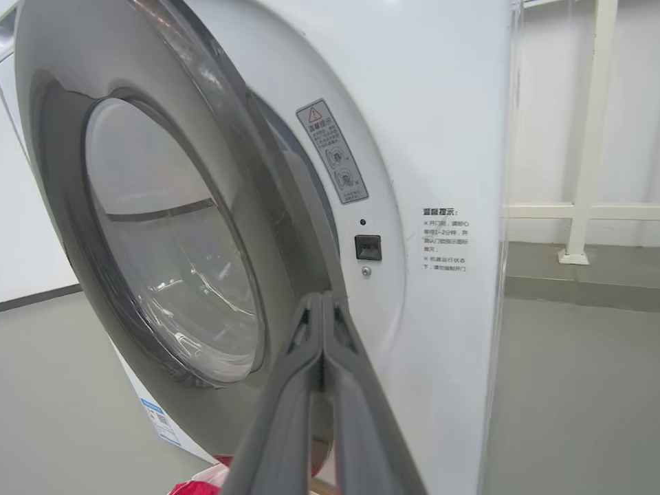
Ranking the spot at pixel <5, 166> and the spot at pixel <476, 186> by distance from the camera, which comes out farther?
the spot at pixel <5, 166>
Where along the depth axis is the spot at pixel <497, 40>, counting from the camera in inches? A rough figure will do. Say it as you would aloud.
seven inches
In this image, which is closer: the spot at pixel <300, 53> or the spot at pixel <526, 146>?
the spot at pixel <300, 53>
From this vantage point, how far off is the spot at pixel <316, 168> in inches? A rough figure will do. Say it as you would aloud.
eleven inches
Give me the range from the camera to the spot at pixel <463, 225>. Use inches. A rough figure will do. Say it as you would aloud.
nine inches
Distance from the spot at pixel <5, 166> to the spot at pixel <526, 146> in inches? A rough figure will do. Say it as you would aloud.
seventy-seven inches
